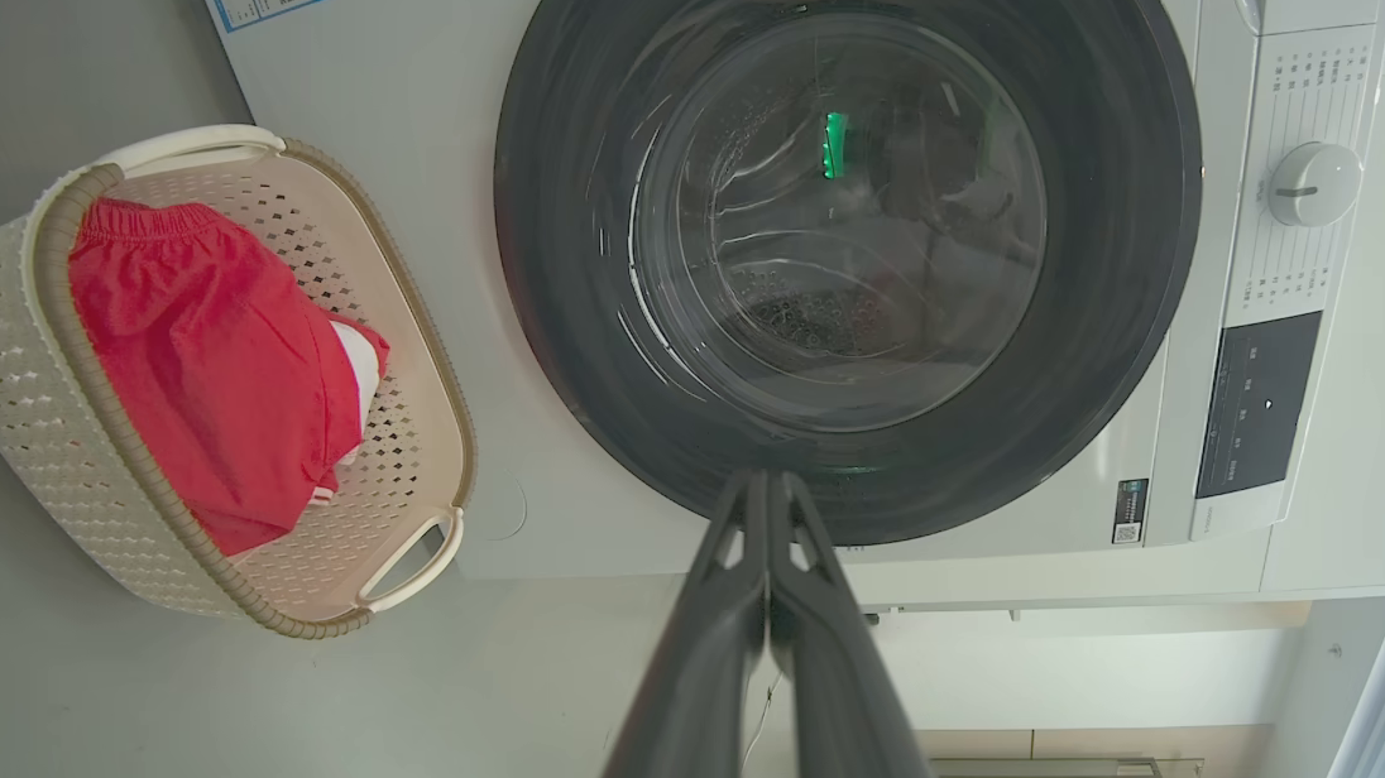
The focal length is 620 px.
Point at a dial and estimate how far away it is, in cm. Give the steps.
Position in the image: (1313, 183)
Edges: (1270, 179), (1357, 190)
Size in the image = sqrt((1357 - 1270)**2 + (190 - 179)**2) = 88 px
True size ~ 5.2 cm
Depth = focal length * true size / size in the image = 620 * 5.2 / 88 = 36.6 cm
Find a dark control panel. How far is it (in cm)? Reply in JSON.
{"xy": [1256, 403], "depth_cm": 44.0}
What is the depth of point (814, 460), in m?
0.49
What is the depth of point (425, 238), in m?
0.46
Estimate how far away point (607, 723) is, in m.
0.98
